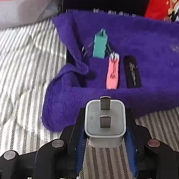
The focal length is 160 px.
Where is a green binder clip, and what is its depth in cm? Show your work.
Pixel: (100, 44)
Endpoints: (98, 57), (102, 28)
Apparent size = √((102 - 98)² + (57 - 28)²) = 29 px
Physical size ≈ 4.8 cm
Depth = focal length · physical size / apparent size = 160 · 4.8 / 29 = 26.5 cm
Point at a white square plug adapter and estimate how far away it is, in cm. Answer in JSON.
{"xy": [104, 122], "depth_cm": 9.4}
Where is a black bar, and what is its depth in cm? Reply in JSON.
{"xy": [132, 71], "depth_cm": 24.2}
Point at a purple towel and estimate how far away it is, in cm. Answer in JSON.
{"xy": [159, 79], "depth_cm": 25.7}
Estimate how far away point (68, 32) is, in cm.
25.0
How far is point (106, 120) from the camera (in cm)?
9.4
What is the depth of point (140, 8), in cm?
37.2
